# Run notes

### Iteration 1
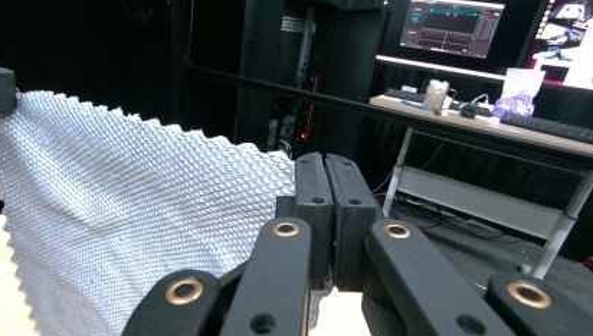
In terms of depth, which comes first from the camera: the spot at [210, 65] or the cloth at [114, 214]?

cloth at [114, 214]

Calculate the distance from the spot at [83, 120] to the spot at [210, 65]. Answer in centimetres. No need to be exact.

143

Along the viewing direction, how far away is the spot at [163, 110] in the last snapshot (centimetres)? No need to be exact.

146


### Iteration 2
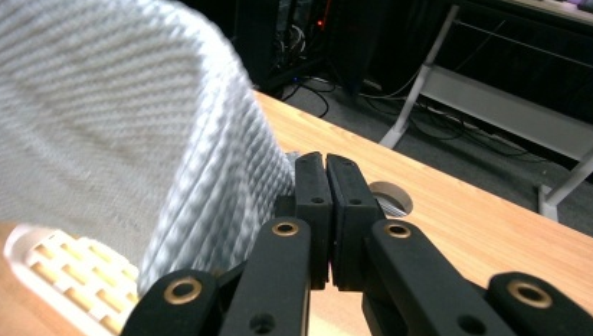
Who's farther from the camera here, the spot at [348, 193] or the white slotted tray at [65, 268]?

white slotted tray at [65, 268]

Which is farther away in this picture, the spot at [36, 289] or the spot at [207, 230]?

spot at [36, 289]

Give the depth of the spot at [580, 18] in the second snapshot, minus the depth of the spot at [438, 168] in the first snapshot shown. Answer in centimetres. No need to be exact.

-109

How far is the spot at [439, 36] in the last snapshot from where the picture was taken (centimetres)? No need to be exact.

127

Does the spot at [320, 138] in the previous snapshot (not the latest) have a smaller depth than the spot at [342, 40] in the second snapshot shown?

No.

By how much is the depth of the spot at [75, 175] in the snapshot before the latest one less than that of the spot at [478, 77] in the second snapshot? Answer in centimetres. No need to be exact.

136

